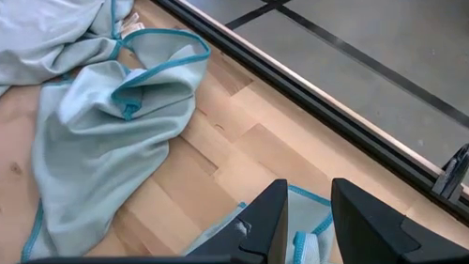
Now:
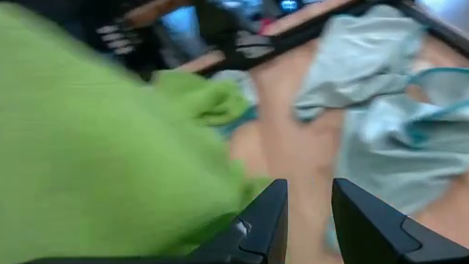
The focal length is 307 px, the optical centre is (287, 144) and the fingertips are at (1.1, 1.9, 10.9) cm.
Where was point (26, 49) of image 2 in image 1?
out of view
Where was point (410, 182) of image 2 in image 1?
[125, 157]
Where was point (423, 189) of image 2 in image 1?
[142, 160]
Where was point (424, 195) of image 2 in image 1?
[146, 167]
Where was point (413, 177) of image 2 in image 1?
[127, 150]
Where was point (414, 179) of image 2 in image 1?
[129, 153]
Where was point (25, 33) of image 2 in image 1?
out of view
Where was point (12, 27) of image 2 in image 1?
out of view
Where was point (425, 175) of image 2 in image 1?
[141, 145]
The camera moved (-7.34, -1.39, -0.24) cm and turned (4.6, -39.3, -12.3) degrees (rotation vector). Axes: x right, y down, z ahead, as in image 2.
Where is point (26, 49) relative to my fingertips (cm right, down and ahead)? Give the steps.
Same point in image 1: out of view, so can't triangulate
Estimated depth ≈ 10.9 cm
Right of the camera = (x - centre x) * depth / focal length = (26 - 287) * 10.9 / 307 = -9.3 cm
Down from the camera = (y - centre y) * depth / focal length = (49 - 144) * 10.9 / 307 = -3.4 cm
From the fingertips = (right, down, depth) - fingertips = (-9.3, -3.4, 10.9) - (1.1, 1.9, 10.9) = (-10.4, -5.3, 0.0) cm
Between the fingers? no
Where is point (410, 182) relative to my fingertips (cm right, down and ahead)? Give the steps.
Same point in image 1: (125, 157)
Lens distortion: small
With the camera's turn undone = (125, 157) rotated by (-4.6, 39.3, 12.3) degrees = (346, 170)
Shift in x = 346 - 410 = -64 px
Pixels from centre = 346 - 287 = 59 px
Depth = (focal length * move right - pixels from centre * move ahead) / shift = (307 * (-7.34) - 59 * (-0.24)) / (-64) = (-2253.38 - (-14.16)) / (-64) = -2239.22 / (-64) = 35.0 cm
Right of the camera = (x - centre x) * depth / focal length = (410 - 287) * 35.0 / 307 = 14.0 cm
Down from the camera = (y - centre y) * depth / focal length = (182 - 144) * 35.0 / 307 = 4.3 cm
From the fingertips = (right, down, depth) - fingertips = (14.0, 4.3, 35.0) - (1.1, 1.9, 10.9) = (12.9, 2.4, 24.1) cm
Between the fingers? no
